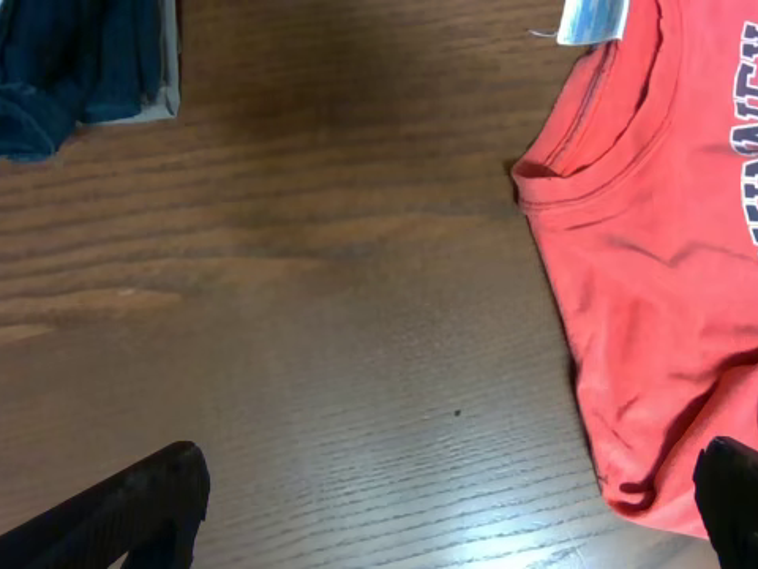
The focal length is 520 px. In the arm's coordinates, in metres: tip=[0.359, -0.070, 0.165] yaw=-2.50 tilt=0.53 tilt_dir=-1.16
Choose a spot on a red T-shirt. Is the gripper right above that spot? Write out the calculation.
Red T-shirt: pixel (736, 168)
Going straight down, the gripper lands at: (405, 369)
Gap right in the picture ≈ 0.184 m
Gap up in the picture ≈ 0.113 m
Picture right, in the arm's axes = (cos(yaw), sin(yaw)) = (cos(-2.50), sin(-2.50)) = (-0.801, -0.598)
Picture up, in the arm's axes = (-sin(yaw), cos(yaw)) = (0.598, -0.801)
Move = gap right * picture right + gap up * picture up = 0.184 * (-0.801, -0.598) + 0.113 * (0.598, -0.801) = (-0.080, -0.201) m
New position = tip + move = (0.359, -0.070) + (-0.080, -0.201) = (0.279, -0.271) m
Length of the move = sqrt((-0.080)^2 + (-0.201)^2) = 0.216 m
Lined up (within 0.02 m)? 0.216 >= 0.02, so no
